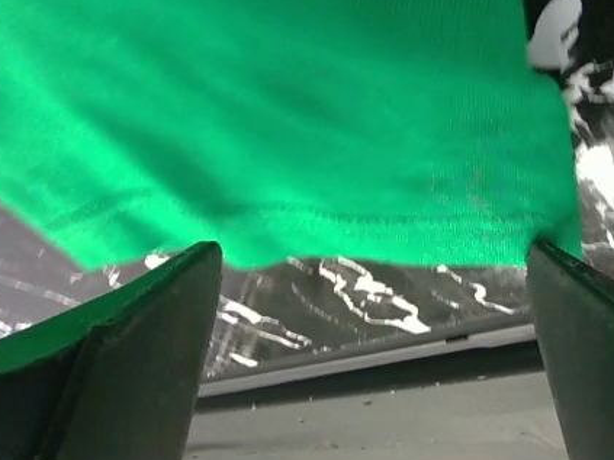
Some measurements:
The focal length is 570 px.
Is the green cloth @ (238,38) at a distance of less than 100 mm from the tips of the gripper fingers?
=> Yes
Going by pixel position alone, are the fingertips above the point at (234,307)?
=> Yes
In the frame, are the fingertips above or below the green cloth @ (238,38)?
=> Below
